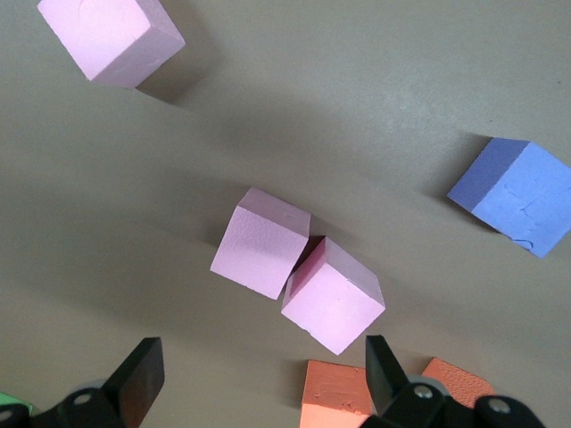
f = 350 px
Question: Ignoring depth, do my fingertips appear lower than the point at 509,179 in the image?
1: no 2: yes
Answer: 2

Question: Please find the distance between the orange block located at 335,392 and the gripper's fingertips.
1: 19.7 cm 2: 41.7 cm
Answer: 1

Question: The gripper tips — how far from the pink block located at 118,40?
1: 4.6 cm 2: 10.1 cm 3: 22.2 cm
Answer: 3

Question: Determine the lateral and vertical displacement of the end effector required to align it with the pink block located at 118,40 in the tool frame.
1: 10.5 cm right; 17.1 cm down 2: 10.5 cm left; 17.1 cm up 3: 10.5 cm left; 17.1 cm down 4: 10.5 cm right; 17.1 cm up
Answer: 2

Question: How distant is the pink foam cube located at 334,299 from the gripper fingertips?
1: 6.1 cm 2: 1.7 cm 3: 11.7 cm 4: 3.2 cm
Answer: 3

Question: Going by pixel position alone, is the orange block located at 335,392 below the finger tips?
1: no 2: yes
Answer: 2

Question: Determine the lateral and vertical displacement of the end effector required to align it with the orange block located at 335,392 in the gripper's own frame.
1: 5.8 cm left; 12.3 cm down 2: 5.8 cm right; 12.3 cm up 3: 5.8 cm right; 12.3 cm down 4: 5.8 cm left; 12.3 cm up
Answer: 3

